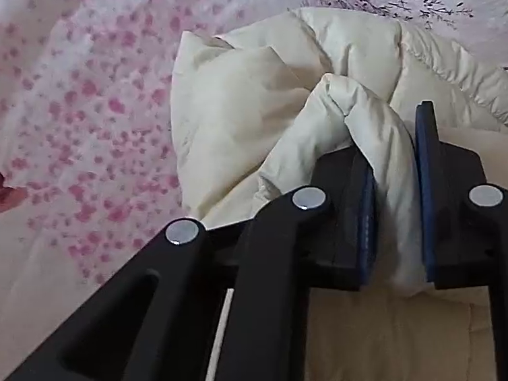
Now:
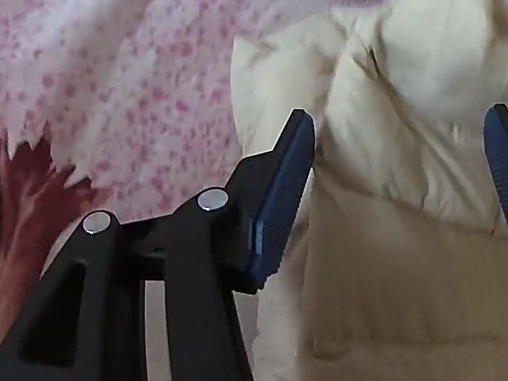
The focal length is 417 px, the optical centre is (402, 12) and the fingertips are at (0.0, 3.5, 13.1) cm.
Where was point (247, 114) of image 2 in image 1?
[185, 123]
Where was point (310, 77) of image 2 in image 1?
[262, 87]
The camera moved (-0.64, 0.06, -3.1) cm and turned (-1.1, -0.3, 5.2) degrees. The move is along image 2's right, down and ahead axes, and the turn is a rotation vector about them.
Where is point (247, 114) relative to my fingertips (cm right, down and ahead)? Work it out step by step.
Match in image 1: (185, 123)
Lens distortion: too large to triangulate
Depth by eye ≈ 15.1 cm
Right of the camera ≈ -6.0 cm
Down from the camera ≈ 4.0 cm
Offset = (right, down, depth) - fingertips = (-6.0, 4.0, 15.1) - (0.0, 3.5, 13.1) = (-6.0, 0.5, 2.0) cm
If I closed now, would that point be between the fingertips? no
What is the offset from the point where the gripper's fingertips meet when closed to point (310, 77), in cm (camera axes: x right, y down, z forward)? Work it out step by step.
Match in image 1: (262, 87)
Lens distortion: too large to triangulate
Depth by eye ≈ 15.3 cm
Right of the camera = (x - centre x) * depth / focal length = (310 - 402) * 15.3 / 417 = -3.4 cm
Down from the camera = (y - centre y) * depth / focal length = (77 - 12) * 15.3 / 417 = 2.4 cm
Offset = (right, down, depth) - fingertips = (-3.4, 2.4, 15.3) - (0.0, 3.5, 13.1) = (-3.4, -1.1, 2.2) cm
If I closed now, would that point be between the fingertips? no
